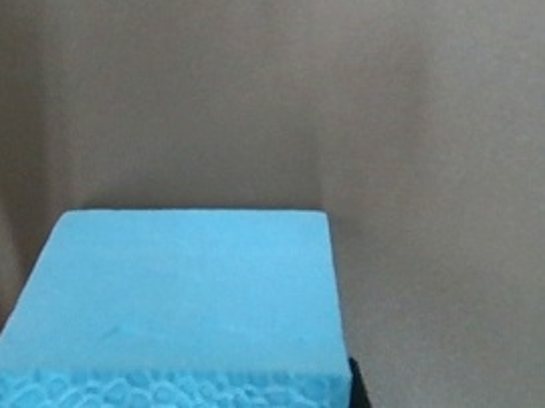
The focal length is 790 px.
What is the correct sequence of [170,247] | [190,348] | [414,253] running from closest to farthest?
[190,348], [170,247], [414,253]

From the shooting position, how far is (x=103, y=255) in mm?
154

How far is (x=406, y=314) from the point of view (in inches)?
7.41

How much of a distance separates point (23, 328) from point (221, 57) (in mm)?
69

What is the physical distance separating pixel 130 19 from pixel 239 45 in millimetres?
24

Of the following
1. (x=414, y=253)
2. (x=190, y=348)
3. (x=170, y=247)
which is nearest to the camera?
(x=190, y=348)

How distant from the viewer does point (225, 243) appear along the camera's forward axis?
0.160m

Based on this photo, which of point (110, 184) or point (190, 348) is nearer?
point (190, 348)

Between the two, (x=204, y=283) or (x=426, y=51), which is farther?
(x=426, y=51)

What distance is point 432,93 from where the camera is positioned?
16.9 cm

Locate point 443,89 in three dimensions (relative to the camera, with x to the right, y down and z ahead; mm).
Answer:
(36, -25, 168)

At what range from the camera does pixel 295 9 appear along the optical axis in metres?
0.162

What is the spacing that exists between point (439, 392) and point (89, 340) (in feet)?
0.328

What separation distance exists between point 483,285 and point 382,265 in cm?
2.4

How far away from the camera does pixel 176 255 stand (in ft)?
0.508

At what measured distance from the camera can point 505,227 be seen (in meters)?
0.180

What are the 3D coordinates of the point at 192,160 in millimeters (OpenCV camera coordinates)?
(-18, -10, 174)

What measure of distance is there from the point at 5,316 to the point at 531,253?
12.5cm

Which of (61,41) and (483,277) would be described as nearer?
(61,41)

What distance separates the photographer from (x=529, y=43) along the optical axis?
165 millimetres

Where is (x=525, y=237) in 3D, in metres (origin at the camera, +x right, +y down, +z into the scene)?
(0.057, 0.007, 0.181)

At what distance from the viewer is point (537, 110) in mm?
170
